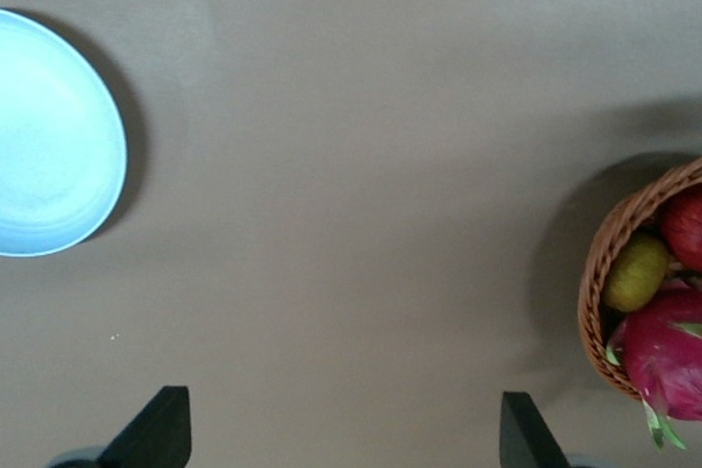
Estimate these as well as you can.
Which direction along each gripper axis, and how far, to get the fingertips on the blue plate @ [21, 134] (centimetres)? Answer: left: 28.7 cm, then up: 11.0 cm, then forward: 28.0 cm
